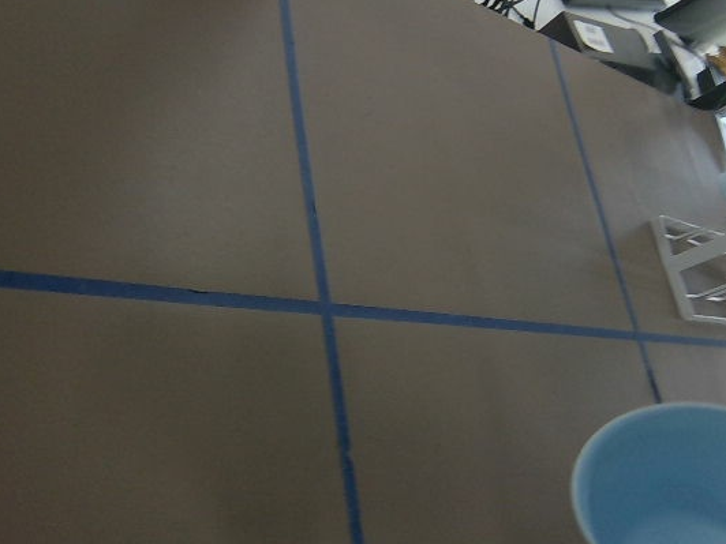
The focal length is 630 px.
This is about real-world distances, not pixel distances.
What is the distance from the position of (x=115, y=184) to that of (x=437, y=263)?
26.9 cm

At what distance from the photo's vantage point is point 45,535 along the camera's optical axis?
308 mm

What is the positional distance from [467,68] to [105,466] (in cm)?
53.5

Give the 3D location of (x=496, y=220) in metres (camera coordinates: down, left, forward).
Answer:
(-0.050, -0.128, 0.615)

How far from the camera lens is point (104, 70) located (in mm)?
422

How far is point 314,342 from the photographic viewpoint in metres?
0.44

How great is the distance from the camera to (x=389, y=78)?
59.8cm

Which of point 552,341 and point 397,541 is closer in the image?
point 397,541

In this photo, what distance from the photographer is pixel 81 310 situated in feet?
1.17

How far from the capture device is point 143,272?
38.7 centimetres

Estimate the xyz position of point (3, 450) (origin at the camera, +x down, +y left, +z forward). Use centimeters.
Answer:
(8.9, 17.9, 31.0)

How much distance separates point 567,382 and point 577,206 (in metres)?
0.22

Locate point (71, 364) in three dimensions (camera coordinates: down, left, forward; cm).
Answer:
(5.1, 16.0, 34.3)

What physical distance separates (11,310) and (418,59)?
17.75 inches

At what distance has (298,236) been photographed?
0.47m

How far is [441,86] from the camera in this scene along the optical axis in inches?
25.28

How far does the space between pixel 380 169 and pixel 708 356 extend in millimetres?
481

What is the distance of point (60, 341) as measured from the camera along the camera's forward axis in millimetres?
344

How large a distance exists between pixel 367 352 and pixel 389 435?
2.40 inches

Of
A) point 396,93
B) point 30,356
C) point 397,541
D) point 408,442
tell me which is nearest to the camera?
point 30,356

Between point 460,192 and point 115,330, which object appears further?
point 460,192

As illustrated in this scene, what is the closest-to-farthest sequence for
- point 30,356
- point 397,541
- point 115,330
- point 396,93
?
point 30,356 < point 115,330 < point 397,541 < point 396,93

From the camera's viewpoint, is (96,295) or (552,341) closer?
(96,295)
